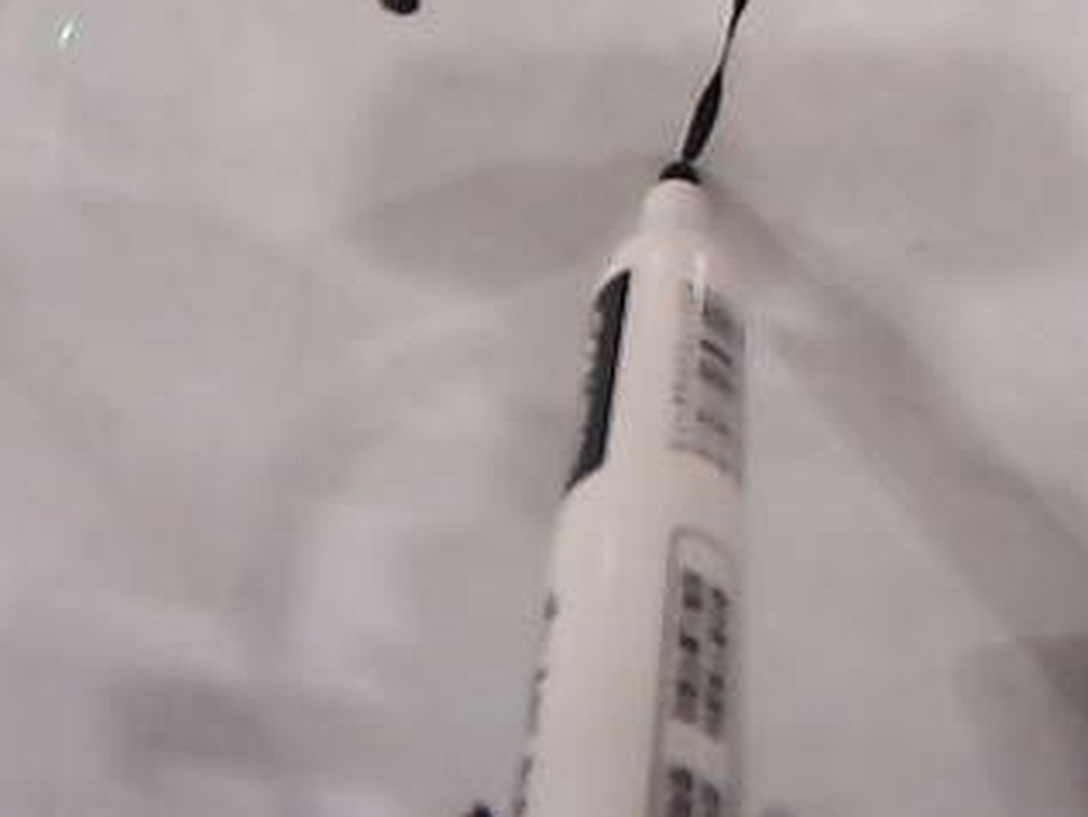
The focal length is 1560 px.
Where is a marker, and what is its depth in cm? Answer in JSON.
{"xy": [629, 770], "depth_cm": 9.6}
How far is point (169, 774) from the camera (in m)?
0.243
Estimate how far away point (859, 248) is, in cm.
17.2
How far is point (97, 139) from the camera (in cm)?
18.8
